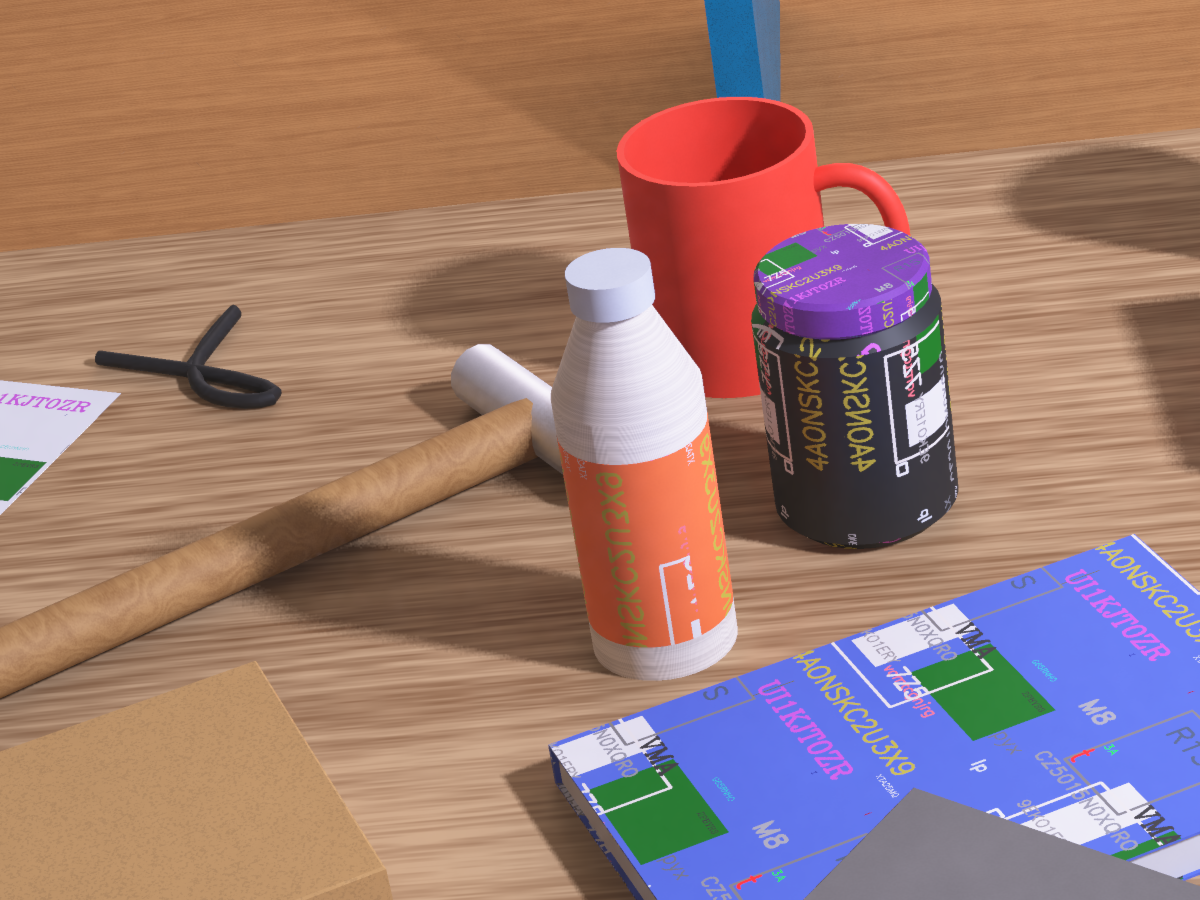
Q1. Depth reading at the mug near 726,217 (meters)? Return JSON.
A1. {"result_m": 1.250}

Q2. Please tell me whether the surface at 724,89 or the bottle near 640,478 is farther from the camera. Return JSON.
A2. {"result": "surface at 724,89"}

Q3. The hammer near 296,525 closer than 1.5 meters to the lens? Return JSON.
A3. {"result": true}

